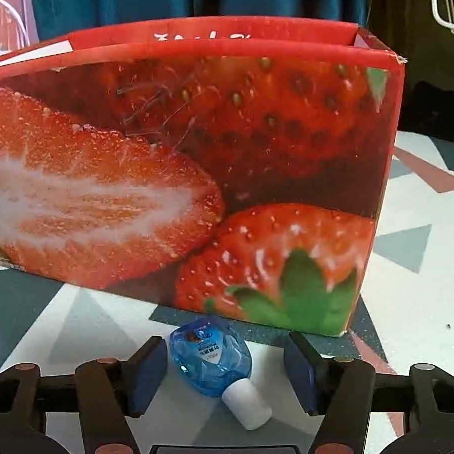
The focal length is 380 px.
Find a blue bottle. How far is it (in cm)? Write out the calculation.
Pixel: (207, 352)
Opposite edges: (201, 392), (248, 350)
Apparent size = sqrt((248 - 201)^2 + (392 - 350)^2) = 63 px
Actual size ≈ 2.7 cm
Distance = focal length * actual size / apparent size = 380 * 2.7 / 63 = 16.3 cm
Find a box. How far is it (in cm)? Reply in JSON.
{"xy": [193, 164], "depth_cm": 13.5}
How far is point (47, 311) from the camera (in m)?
0.19
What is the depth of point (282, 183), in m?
0.13
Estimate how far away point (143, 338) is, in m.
0.18
